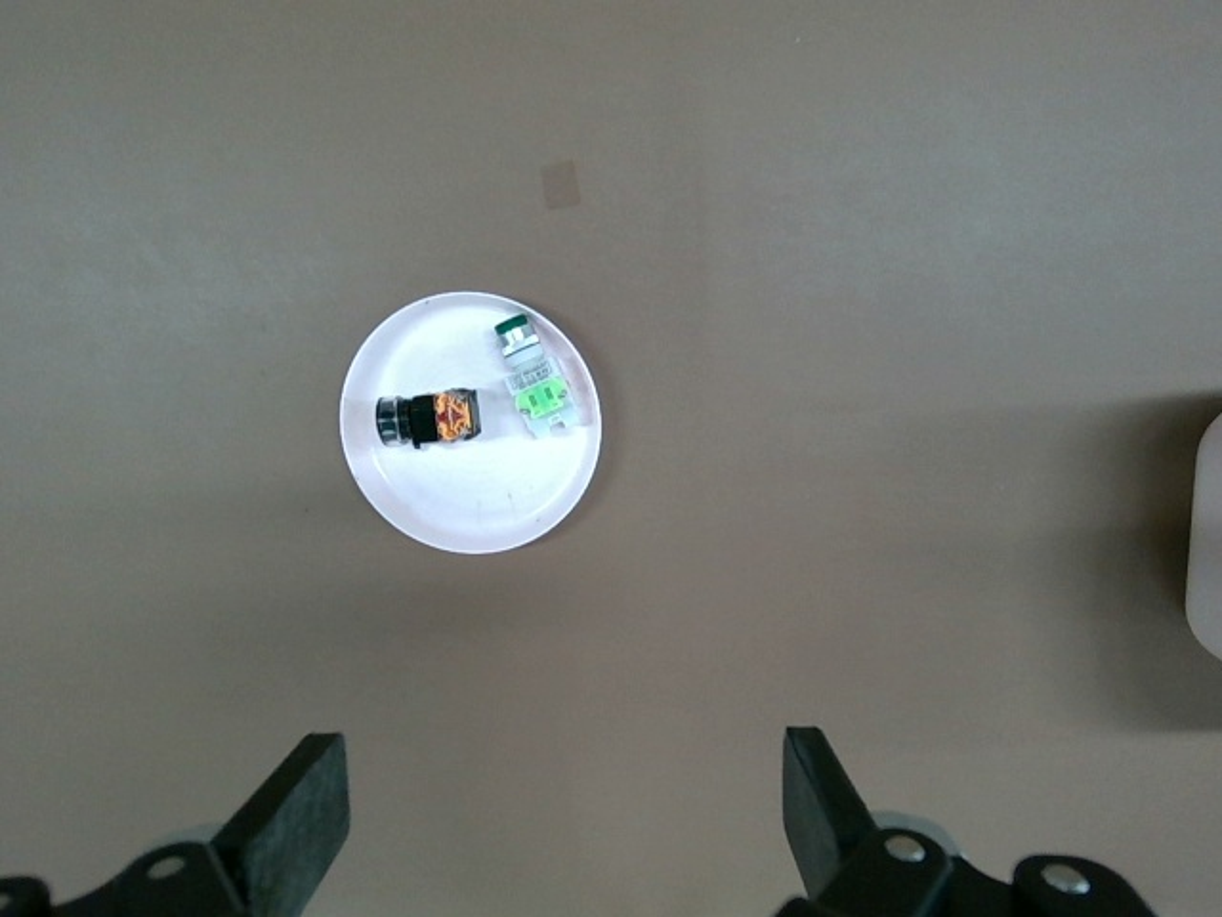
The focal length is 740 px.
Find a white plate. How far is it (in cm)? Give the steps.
Position in the image: (482, 495)
Edges: (340, 423), (600, 423)
Span in pixels = 600 − 340 = 260 px
Real span ≈ 18.5 cm
Distance from the camera = focal length × real span / span in pixels = 740 × 18.5 / 260 = 52.7 cm
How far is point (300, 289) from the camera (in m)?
0.526
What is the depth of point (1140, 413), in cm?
51.9
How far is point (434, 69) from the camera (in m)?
0.497
